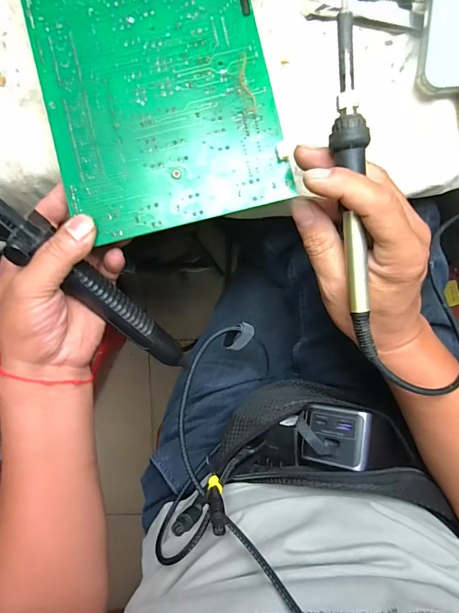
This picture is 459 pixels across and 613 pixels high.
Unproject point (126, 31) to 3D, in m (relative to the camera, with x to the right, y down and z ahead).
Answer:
(-0.074, -0.194, 0.289)

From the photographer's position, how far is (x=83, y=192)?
282 mm

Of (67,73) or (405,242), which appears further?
(67,73)

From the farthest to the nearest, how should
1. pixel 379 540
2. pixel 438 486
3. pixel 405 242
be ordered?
pixel 438 486 > pixel 379 540 > pixel 405 242

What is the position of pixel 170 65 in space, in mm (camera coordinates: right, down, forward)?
(-43, -171, 289)

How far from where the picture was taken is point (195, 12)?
292 millimetres

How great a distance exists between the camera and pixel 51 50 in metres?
0.287

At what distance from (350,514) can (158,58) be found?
360mm

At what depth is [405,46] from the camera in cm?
30.4

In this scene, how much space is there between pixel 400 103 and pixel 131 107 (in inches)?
7.90

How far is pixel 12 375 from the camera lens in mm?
272

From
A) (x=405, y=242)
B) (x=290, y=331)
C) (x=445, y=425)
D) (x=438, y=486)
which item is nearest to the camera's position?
(x=405, y=242)

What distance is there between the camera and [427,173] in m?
0.319

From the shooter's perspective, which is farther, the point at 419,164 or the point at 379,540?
the point at 419,164

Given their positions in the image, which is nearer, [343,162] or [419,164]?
[343,162]

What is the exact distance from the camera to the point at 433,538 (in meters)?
0.288

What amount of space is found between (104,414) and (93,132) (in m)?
0.845

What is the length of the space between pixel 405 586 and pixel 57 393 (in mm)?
270

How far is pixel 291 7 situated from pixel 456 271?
2.412ft

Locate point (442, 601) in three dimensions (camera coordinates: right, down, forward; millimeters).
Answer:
(131, 183, 232)

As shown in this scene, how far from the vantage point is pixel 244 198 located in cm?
28.1

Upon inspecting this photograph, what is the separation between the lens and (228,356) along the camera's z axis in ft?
1.492

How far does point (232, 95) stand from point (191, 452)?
1.090ft
